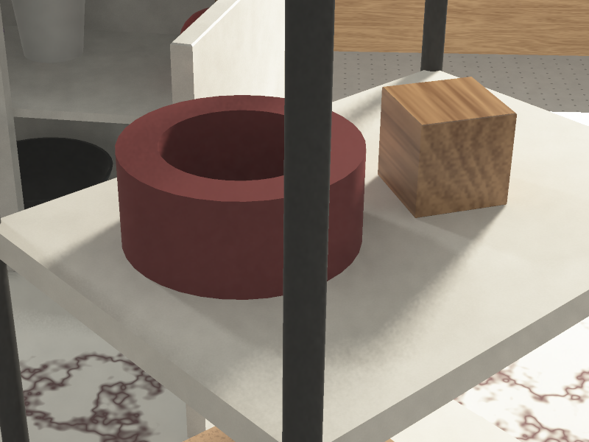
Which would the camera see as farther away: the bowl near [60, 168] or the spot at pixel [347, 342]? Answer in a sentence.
Of the bowl near [60, 168] and the spot at pixel [347, 342], the one sitting further away is the bowl near [60, 168].
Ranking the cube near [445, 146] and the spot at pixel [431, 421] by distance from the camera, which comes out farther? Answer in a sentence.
Comparing the spot at pixel [431, 421] and the cube near [445, 146], the more distant object is the spot at pixel [431, 421].
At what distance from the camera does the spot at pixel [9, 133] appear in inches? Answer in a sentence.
The camera sees the spot at pixel [9, 133] at a depth of 37.0 inches.
